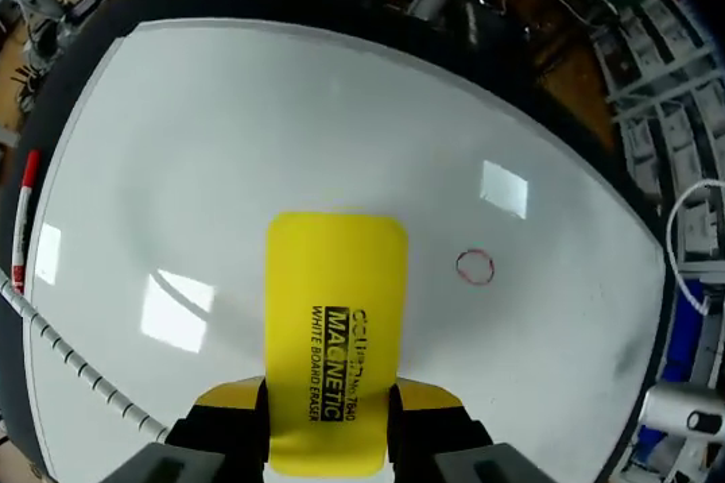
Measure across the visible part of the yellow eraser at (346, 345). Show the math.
Real size ≈ 4.6 cm
Edge pixels: (266, 345), (398, 345)
Size in pixels = 398 - 266 = 132 px
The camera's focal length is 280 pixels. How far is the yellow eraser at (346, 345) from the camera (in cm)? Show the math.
Depth = focal length × real size / size in pixels = 280 × 4.6 / 132 = 9.8 cm
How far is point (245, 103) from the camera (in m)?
0.179
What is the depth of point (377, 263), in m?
0.096
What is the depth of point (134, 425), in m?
0.164
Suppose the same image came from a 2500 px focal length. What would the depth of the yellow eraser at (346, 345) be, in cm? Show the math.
Depth = focal length × real size / size in pixels = 2500 × 4.6 / 132 = 87.1 cm
